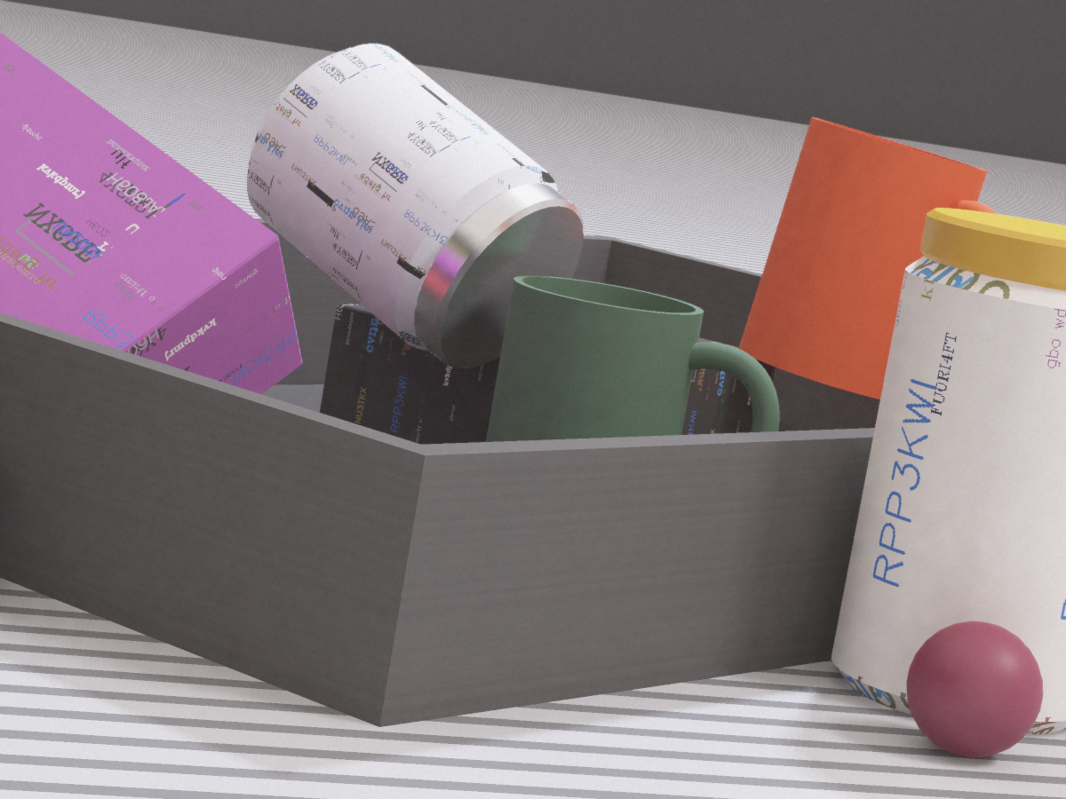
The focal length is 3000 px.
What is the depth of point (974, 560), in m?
0.904
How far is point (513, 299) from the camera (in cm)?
111.8
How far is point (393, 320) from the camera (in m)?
1.153
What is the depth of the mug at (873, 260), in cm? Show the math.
Real size ≈ 10.5 cm
Endpoints: (833, 386), (909, 147)
Size in pixels = √((909 - 833)² + (386 - 147)²) = 251 px
Distance from the camera = focal length × real size / size in pixels = 3000 × 10.5 / 251 = 125.5 cm
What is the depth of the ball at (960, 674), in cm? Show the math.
Real size ≈ 3.9 cm
Endpoints: (926, 640), (1023, 737)
Size in pixels = √((1023 - 926)² + (737 - 640)²) = 137 px
Distance from the camera = focal length × real size / size in pixels = 3000 × 3.9 / 137 = 85.4 cm
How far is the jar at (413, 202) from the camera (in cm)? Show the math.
Real size ≈ 11.8 cm
Endpoints: (284, 91), (511, 287)
Size in pixels = √((511 - 284)² + (287 - 91)²) = 300 px
Distance from the camera = focal length × real size / size in pixels = 3000 × 11.8 / 300 = 118.0 cm
